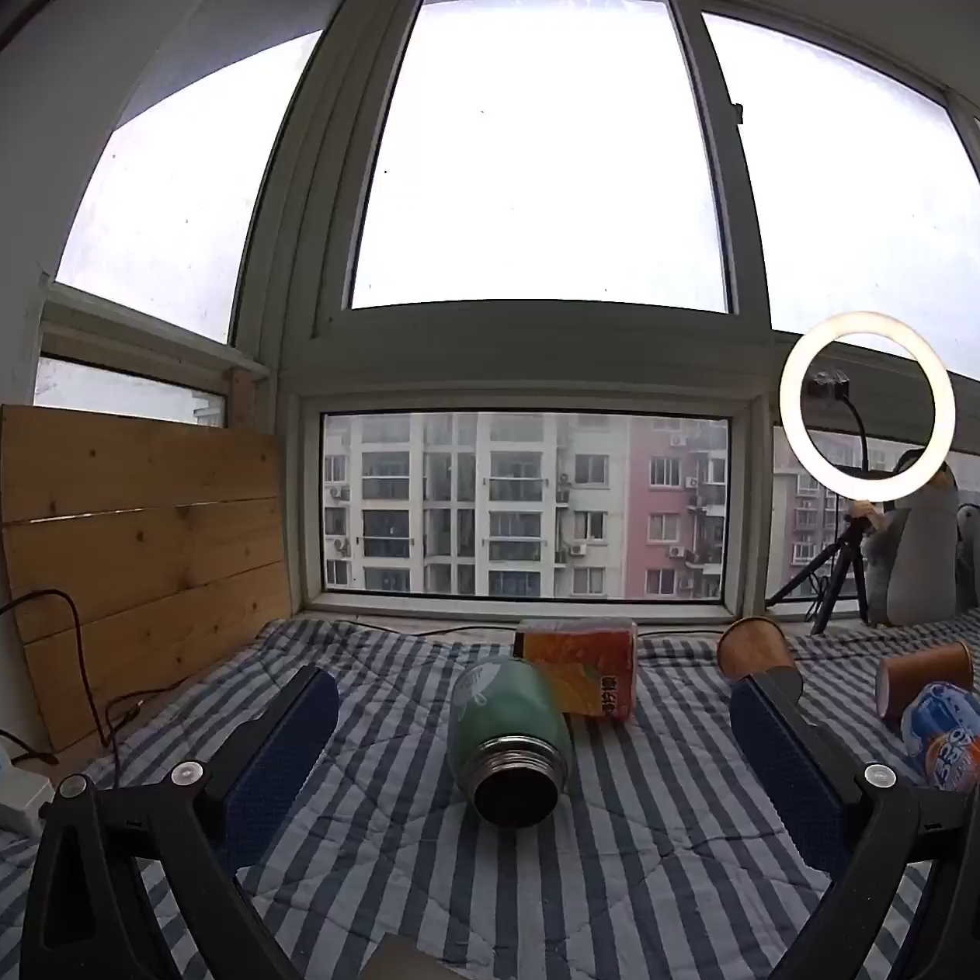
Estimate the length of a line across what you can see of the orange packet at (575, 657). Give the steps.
True span ≈ 7.7 cm
Edge pixels: (575, 620), (575, 714)
Span in the image = 714 − 620 = 94 px
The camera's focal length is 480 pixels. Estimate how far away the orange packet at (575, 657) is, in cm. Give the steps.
Depth = focal length × true span / span in the image = 480 × 7.7 / 94 = 39.3 cm
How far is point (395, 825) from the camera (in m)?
0.231
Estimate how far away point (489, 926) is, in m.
0.161
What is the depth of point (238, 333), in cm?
58.1
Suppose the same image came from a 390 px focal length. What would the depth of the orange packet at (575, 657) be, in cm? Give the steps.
Depth = focal length × true span / span in the image = 390 × 7.7 / 94 = 31.9 cm
